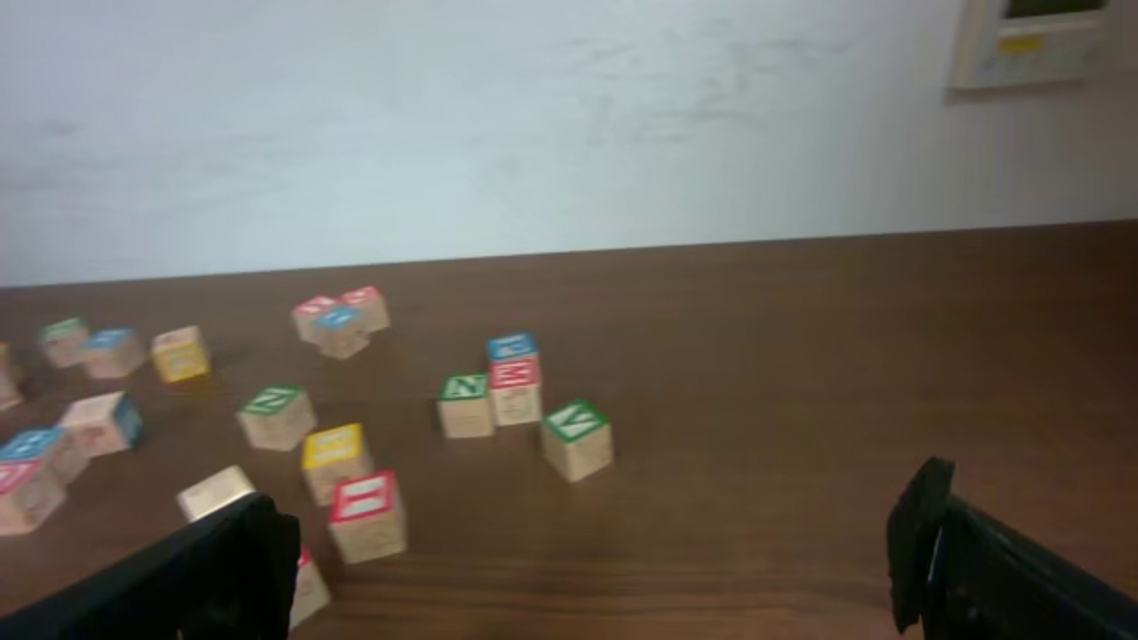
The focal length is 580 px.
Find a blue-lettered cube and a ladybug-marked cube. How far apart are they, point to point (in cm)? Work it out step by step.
Blue-lettered cube: pixel (100, 418), depth ≈ 38.0 cm
Ladybug-marked cube: pixel (368, 521), depth ≈ 28.6 cm
Offset in the image plane ≈ 21.4 cm
Depth offset = 38.0 - 28.6 = 9.4 cm
Straight-line distance = √(offset in the image plane² + depth offset²) = √(21.4² + 9.4²) = 23.4 cm
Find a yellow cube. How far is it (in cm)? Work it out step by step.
Position in the image: (180, 352)
Edge pixels: (173, 331), (186, 377)
Size in pixels = √((186 - 173)² + (377 - 331)²) = 48 px
Actual size ≈ 3.9 cm
Distance from the camera = focal length · actual size / size in pixels = 580 · 3.9 / 48 = 47.1 cm
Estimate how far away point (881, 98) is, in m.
0.535
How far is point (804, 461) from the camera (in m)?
0.335
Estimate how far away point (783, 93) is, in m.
0.538
